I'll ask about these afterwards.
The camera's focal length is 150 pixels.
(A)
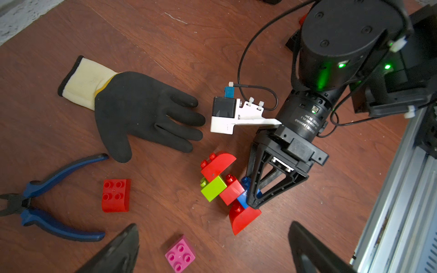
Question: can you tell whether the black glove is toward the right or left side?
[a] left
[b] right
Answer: a

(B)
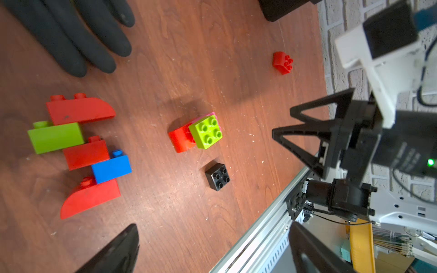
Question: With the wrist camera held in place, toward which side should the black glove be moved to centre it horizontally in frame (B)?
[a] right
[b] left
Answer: a

